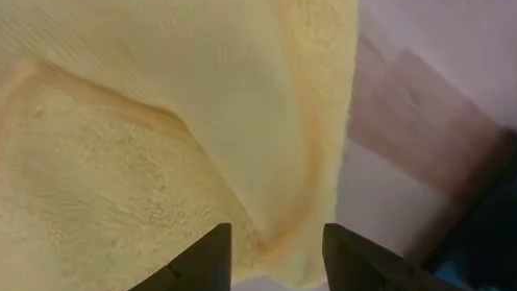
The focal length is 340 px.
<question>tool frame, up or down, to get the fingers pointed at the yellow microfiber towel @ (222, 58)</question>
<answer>up</answer>
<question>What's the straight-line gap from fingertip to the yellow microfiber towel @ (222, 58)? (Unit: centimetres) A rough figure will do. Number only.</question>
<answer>6</answer>
